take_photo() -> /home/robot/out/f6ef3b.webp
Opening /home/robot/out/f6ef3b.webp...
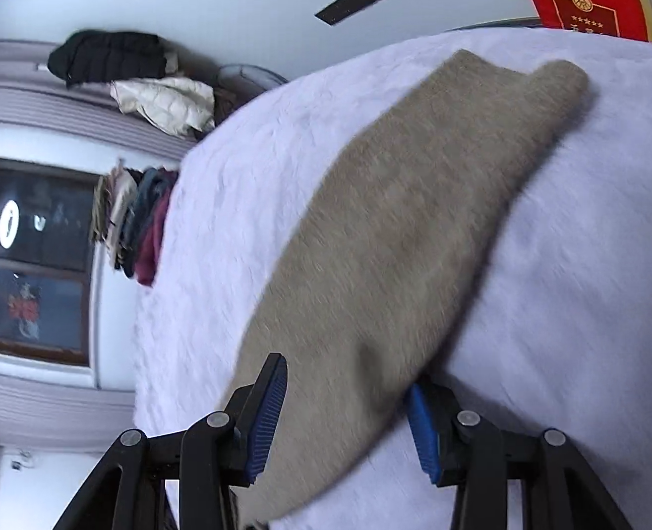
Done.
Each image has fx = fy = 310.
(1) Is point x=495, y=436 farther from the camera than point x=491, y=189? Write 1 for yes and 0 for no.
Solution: 0
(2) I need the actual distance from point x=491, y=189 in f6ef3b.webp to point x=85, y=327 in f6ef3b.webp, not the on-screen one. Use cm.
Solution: 233.1 cm
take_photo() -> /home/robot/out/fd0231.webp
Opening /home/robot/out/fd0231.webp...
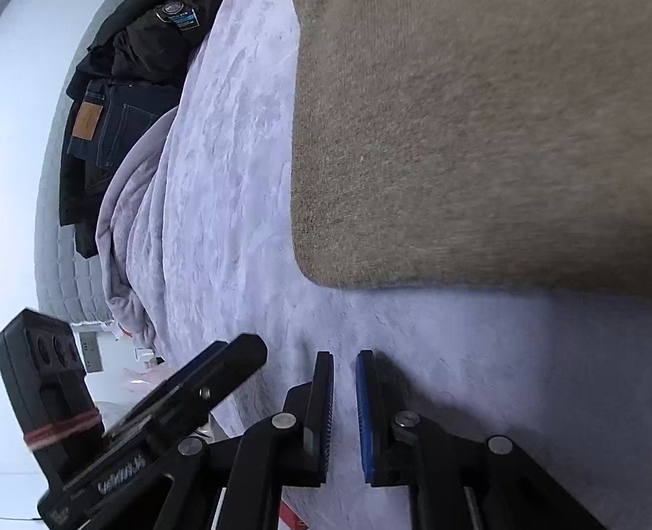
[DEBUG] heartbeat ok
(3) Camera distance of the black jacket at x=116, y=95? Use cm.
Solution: 46.7 cm
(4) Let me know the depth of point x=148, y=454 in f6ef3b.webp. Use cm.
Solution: 6.1 cm
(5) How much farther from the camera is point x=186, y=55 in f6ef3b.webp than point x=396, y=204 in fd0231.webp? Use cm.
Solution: 115.3 cm
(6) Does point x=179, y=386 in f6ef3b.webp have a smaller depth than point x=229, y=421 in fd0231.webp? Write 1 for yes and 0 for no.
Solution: 0
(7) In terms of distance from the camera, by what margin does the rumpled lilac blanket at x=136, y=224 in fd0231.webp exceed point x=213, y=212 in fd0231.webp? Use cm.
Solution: 31.5 cm
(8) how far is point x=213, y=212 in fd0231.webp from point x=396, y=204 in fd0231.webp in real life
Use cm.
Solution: 22.5 cm
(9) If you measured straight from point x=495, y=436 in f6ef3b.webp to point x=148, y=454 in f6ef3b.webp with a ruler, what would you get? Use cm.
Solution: 9.3 cm
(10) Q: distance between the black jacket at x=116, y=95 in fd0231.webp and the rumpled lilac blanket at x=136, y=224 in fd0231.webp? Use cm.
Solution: 30.3 cm
